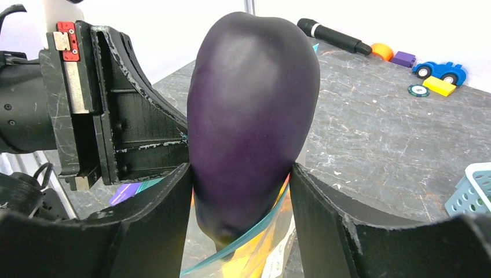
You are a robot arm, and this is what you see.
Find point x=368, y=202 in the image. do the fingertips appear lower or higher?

Higher

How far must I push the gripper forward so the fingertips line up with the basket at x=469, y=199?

Approximately 2.1in

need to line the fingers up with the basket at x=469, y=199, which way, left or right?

Right

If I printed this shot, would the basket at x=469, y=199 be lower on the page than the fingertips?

Yes

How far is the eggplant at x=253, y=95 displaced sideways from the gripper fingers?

Right 0.2in

